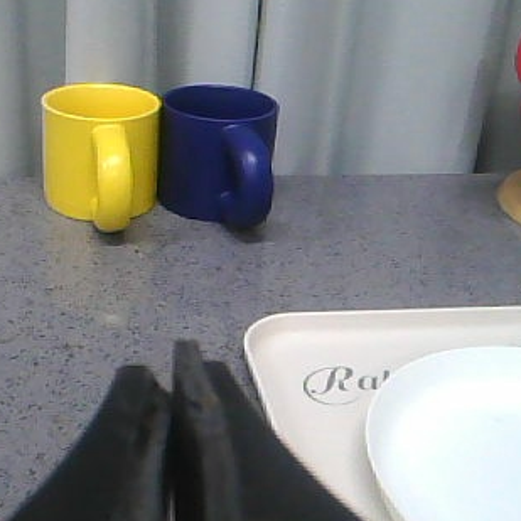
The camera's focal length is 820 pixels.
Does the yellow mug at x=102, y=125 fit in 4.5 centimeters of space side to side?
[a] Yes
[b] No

[b]

